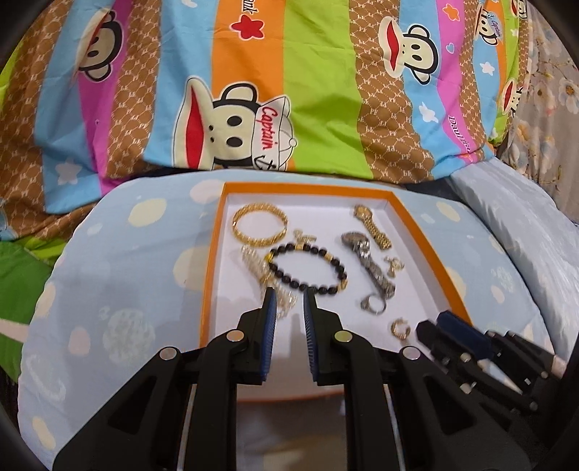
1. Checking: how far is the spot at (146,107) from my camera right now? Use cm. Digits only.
31.0
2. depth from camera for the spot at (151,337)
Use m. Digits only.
0.133
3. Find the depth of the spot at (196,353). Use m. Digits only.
0.075
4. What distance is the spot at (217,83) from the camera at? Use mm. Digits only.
292
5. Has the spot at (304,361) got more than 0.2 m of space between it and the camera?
nope
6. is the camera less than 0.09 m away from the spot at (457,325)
nope
